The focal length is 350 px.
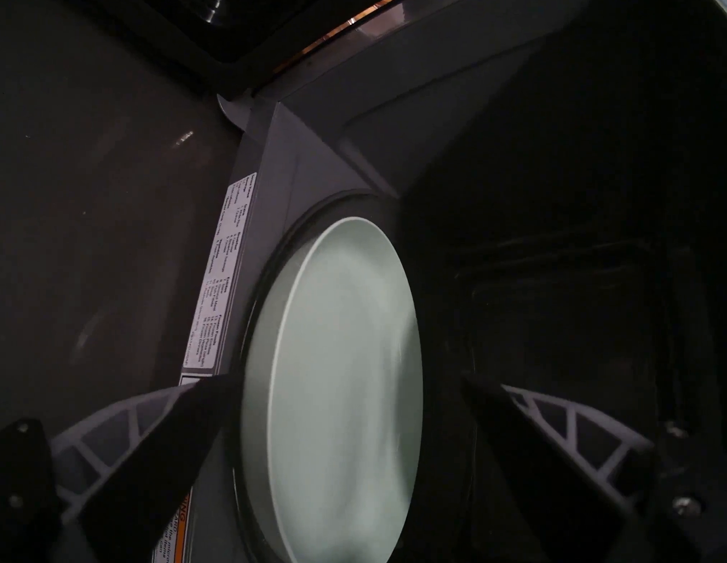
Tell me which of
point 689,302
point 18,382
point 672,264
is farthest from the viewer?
point 672,264

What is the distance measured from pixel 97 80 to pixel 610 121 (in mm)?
319

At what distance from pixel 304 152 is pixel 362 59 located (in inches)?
2.77

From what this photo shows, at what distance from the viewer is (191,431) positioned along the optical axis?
0.083 m

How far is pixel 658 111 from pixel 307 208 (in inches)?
9.46

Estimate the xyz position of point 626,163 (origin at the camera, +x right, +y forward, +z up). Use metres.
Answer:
(0.207, 0.251, 0.093)

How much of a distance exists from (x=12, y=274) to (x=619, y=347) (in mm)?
485

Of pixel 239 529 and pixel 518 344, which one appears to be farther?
pixel 518 344

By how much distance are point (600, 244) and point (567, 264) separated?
1.65 inches

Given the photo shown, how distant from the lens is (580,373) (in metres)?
0.360

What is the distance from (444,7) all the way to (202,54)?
0.141 meters

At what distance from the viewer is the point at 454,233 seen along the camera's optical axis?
37.9 cm

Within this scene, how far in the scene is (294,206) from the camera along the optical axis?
0.219 metres

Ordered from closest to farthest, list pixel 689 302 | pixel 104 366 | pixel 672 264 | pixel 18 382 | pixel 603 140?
pixel 18 382
pixel 104 366
pixel 603 140
pixel 689 302
pixel 672 264

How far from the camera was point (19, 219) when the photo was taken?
129mm

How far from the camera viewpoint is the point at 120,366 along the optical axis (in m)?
0.159

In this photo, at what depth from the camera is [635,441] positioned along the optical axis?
0.064m

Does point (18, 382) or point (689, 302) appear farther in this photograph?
point (689, 302)

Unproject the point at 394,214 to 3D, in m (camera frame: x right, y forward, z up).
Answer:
(0.027, 0.302, 0.059)

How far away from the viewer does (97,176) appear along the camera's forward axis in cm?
16.2

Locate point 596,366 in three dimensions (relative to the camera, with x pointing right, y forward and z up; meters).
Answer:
(0.250, 0.354, -0.090)

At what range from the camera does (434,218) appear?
354mm
